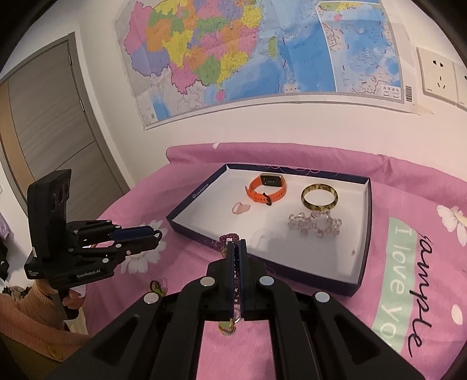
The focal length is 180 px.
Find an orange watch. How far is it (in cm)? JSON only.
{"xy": [266, 178], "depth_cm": 32.4}
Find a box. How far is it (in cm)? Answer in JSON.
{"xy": [331, 263], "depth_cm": 18.1}
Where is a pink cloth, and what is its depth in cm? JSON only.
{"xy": [171, 264], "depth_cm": 24.8}
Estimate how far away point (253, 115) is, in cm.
38.5
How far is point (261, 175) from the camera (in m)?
0.326
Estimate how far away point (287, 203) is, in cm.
28.2
